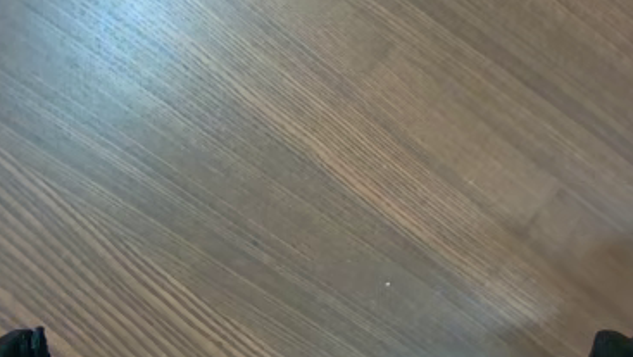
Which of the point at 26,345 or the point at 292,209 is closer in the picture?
the point at 26,345

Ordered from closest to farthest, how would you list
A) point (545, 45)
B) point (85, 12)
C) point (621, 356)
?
point (621, 356)
point (85, 12)
point (545, 45)

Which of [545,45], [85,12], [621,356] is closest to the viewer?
[621,356]

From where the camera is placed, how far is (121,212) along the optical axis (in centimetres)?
37.9

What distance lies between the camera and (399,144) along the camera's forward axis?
15.76 inches

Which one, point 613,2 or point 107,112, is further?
point 613,2

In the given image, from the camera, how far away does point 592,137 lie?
1.371 feet

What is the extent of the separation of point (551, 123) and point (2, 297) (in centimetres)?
40.3

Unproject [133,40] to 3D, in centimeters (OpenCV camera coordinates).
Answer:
(-12.4, -9.4, 37.6)

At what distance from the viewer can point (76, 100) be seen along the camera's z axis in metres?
0.373

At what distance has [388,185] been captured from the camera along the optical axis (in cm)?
40.0

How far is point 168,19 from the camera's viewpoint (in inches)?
14.90

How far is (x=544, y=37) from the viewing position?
0.411 m

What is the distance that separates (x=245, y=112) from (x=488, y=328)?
9.27 inches

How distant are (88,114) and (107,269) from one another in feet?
0.345

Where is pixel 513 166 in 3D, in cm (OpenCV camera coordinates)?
(14.5, -0.9, 41.1)

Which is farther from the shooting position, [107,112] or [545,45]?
[545,45]

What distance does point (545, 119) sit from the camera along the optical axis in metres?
0.413

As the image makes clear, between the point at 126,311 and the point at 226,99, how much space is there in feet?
0.521

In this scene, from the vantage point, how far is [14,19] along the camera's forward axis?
0.367m

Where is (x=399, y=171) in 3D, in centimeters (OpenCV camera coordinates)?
(5.9, -0.5, 40.1)

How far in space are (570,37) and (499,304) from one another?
206 millimetres

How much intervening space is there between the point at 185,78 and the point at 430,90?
17.3 cm
